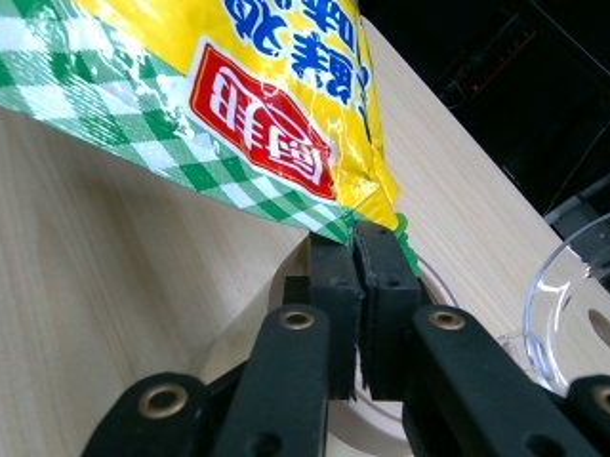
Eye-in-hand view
Quick one: depth of the snack bag located at (222,94)? No need to be exact. Spell it out.

Ten centimetres.

From the camera, how far is pixel (185,56)? No need to be exact. Spell it out.

Nine centimetres.

Which is nearer to us in this shot, pixel (92,48) or pixel (607,334)?

Pixel (92,48).

Need the farther of pixel (464,187) and pixel (357,181) from the camera.

Pixel (464,187).

Find the real distance, not the image one, between the snack bag located at (222,94) and pixel (357,181). No need to be exact. Spell it out.

Four centimetres.

Please tell me the depth of pixel (490,178) as seen from the camera. No need to be exact. Spell it out.

Fifty-one centimetres.

